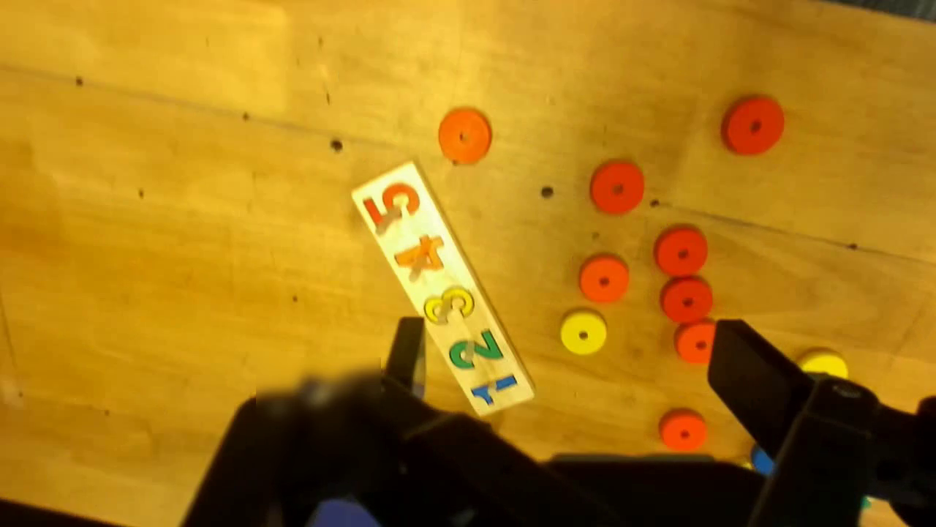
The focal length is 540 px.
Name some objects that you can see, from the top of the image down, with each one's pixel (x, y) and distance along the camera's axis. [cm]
- orange wooden disc: [753, 125], 35.6 cm
- orange wooden disc: [465, 136], 38.0 cm
- orange wooden disc: [617, 187], 38.2 cm
- wooden number board: [409, 228], 40.6 cm
- orange wooden disc: [683, 251], 39.2 cm
- orange wooden disc: [602, 279], 40.8 cm
- orange wooden disc: [685, 300], 40.8 cm
- yellow wooden disc: [583, 331], 42.8 cm
- orange wooden disc: [682, 430], 44.9 cm

